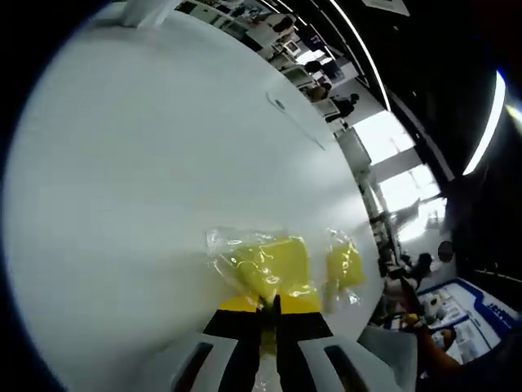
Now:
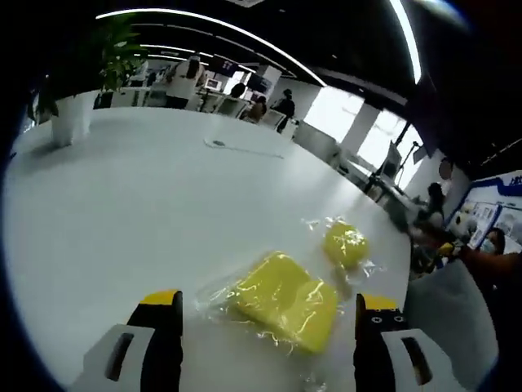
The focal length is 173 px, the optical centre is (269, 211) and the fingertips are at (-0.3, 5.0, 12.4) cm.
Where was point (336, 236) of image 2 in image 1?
[345, 255]
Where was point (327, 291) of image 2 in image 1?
[315, 298]
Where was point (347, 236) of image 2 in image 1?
[351, 260]
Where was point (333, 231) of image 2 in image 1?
[342, 248]
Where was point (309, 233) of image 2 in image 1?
[323, 238]
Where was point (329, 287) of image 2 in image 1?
[317, 296]
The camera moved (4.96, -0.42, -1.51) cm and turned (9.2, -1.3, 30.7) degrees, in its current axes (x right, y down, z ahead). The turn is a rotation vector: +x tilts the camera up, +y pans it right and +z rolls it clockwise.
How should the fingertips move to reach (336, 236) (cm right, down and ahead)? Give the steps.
Same point in image 1: (345, 255)
Lens distortion: too large to triangulate
Depth ≈ 25.4 cm
Right of the camera ≈ 10.5 cm
Down from the camera ≈ 3.9 cm
Offset = (right, down, depth) − fingertips = (10.5, 3.9, 25.4) − (-0.3, 5.0, 12.4) = (10.8, -1.1, 13.0) cm
Would closing now pinch that exact spot? no
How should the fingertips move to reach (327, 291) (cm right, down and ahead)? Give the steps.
Same point in image 1: (315, 298)
Lens distortion: too large to triangulate
Depth ≈ 14.8 cm
Right of the camera ≈ 5.6 cm
Down from the camera ≈ 7.7 cm
Offset = (right, down, depth) − fingertips = (5.6, 7.7, 14.8) − (-0.3, 5.0, 12.4) = (5.9, 2.7, 2.4) cm
Would closing now pinch that exact spot? no
